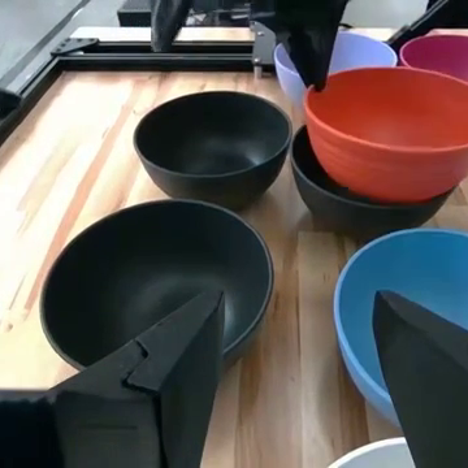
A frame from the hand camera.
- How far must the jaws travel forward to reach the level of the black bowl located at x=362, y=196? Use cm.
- 23.0 centimeters
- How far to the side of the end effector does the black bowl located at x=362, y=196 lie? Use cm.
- Right 6.4 centimeters
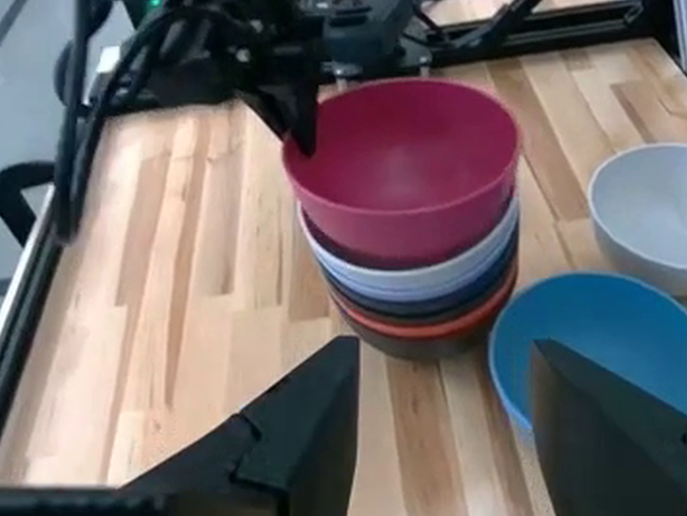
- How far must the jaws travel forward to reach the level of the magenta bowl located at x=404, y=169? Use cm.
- 35.8 centimeters
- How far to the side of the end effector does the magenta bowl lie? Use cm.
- Left 0.7 centimeters
